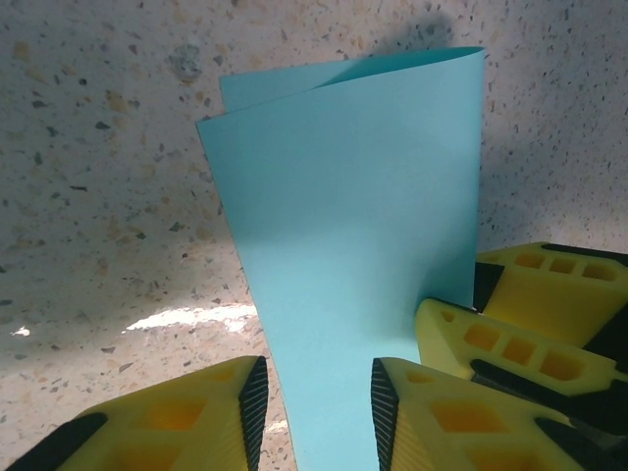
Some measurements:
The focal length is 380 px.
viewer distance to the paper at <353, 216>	12.9 centimetres
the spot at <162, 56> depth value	8.8 centimetres
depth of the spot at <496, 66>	15.0 centimetres
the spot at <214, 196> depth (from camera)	10.5 centimetres
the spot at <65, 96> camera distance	8.0 centimetres
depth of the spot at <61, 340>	9.4 centimetres
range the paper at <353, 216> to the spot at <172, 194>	5.9 centimetres
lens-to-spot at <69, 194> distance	8.6 centimetres
